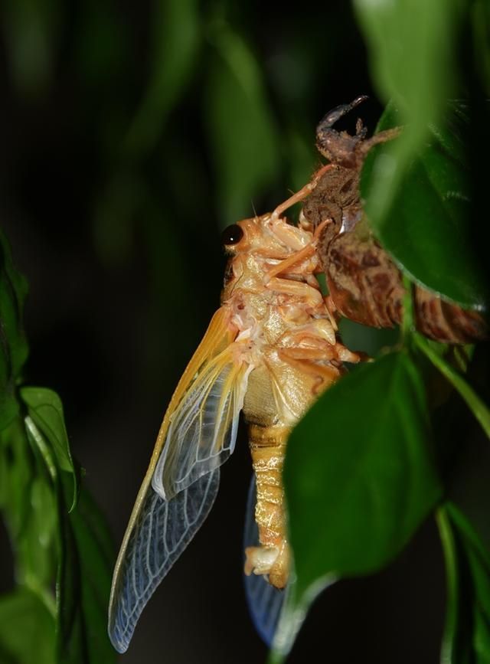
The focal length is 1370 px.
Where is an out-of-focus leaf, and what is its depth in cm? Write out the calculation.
Pixel: (357, 479)
Edges: (279, 660), (403, 352)
Size in the image = √((403 - 279)² + (660 - 352)²) = 332 px
Real size ≈ 3.6 cm
Depth = focal length × real size / size in the image = 1370 × 3.6 / 332 = 14.9 cm
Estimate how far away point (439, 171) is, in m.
0.160
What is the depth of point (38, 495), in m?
0.206
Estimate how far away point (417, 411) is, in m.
0.154
